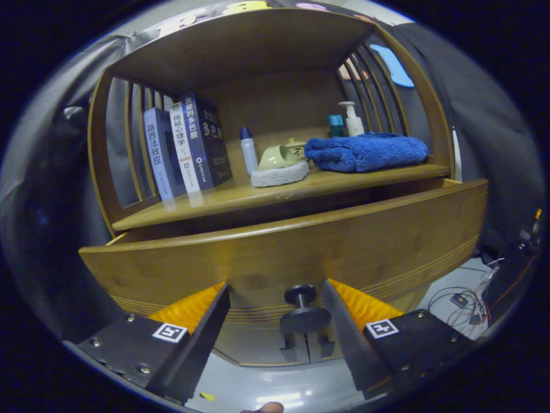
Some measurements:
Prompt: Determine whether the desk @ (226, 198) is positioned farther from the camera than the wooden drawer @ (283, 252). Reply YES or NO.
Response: YES

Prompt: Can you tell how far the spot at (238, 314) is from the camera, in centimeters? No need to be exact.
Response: Looks like 14 cm.

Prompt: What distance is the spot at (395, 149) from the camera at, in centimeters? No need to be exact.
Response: Around 21 cm.

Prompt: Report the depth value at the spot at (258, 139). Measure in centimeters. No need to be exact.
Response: Roughly 51 cm from the viewpoint.

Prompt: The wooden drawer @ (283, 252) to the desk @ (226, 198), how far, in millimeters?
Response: About 128 mm, straight-line.

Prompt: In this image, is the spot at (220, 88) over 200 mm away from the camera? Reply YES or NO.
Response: YES

